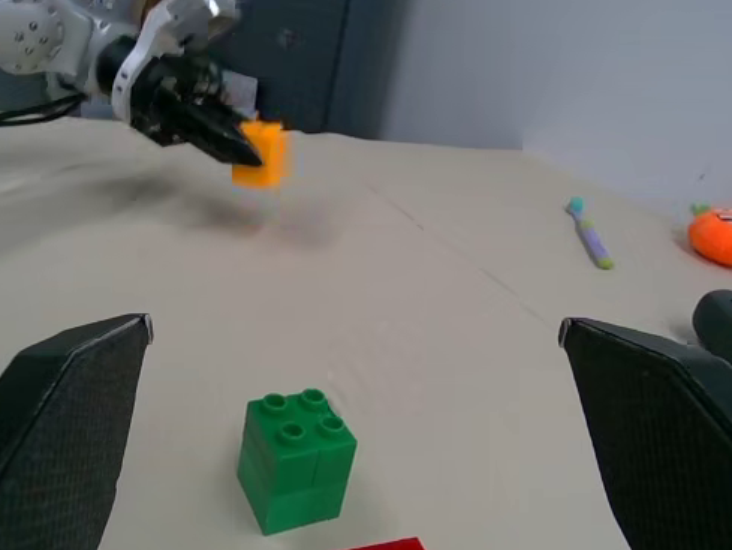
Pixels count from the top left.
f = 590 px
depth separation point (80, 230) to point (416, 219): 17 centimeters
point (418, 414) observed depth: 28 centimeters
camera depth of point (129, 381): 9 centimeters
point (584, 239) farther than point (331, 531) by: 38 centimeters
point (324, 376) observed depth: 30 centimeters
point (584, 239) to point (324, 376) dist: 39 centimeters
real distance point (416, 219) to point (129, 381): 48 centimeters
spatial distance point (418, 414) to point (80, 230): 26 centimeters
